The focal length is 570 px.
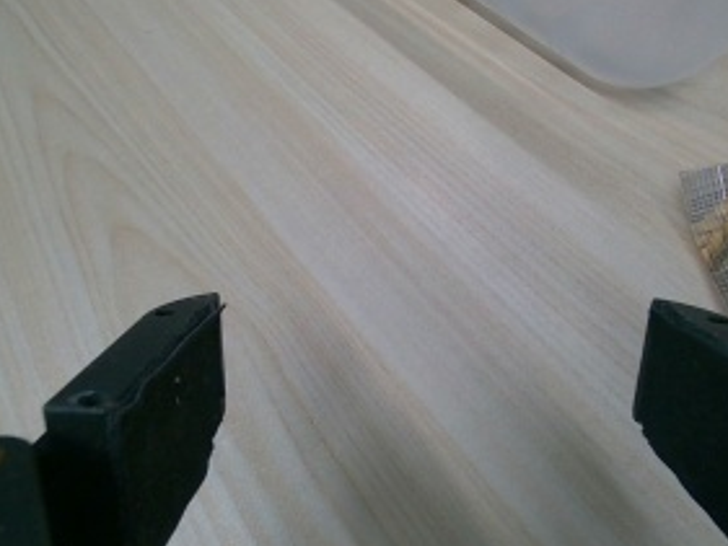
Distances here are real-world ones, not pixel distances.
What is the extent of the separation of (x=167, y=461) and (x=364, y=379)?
0.221ft

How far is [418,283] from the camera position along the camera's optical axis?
0.480 feet

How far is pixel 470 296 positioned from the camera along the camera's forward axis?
142mm

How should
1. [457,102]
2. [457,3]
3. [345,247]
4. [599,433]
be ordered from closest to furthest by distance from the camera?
[599,433] < [345,247] < [457,102] < [457,3]

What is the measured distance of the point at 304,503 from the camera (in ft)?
0.405

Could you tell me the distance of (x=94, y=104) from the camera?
0.679ft

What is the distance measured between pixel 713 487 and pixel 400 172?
115mm

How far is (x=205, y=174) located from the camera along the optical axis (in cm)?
17.9

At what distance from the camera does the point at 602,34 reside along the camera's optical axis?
178 millimetres

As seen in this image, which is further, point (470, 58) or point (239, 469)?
point (470, 58)

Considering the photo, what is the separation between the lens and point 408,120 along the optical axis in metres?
0.176

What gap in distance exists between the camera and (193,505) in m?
0.127

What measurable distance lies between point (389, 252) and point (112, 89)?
131mm

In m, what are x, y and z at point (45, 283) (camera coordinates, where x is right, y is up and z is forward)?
(-0.095, -0.003, 0.169)

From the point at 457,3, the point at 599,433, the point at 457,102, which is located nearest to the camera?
the point at 599,433

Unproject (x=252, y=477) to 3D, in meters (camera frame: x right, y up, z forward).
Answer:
(-0.025, -0.047, 0.128)

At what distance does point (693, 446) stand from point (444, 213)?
0.091 m

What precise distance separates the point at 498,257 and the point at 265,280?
0.063 meters

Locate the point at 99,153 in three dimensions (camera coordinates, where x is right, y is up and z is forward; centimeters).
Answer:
(-9.0, 4.0, 19.3)

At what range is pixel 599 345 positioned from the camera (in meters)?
0.130

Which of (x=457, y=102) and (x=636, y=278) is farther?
(x=457, y=102)

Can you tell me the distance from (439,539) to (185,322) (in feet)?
0.234

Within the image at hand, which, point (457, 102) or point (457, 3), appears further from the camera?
point (457, 3)
